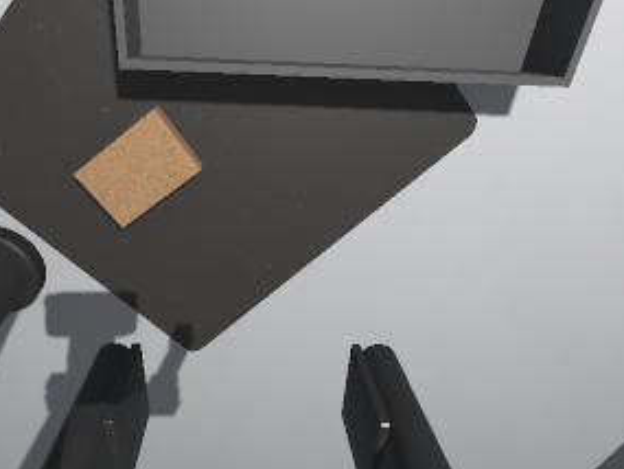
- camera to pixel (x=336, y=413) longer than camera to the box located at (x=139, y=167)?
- Yes
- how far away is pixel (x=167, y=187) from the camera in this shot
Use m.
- 0.363 m
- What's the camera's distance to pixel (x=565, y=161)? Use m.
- 0.448 m
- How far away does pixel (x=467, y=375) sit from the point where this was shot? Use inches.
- 21.5 in
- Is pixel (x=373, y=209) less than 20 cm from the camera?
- No
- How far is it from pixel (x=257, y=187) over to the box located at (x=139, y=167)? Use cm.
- 10.8 cm
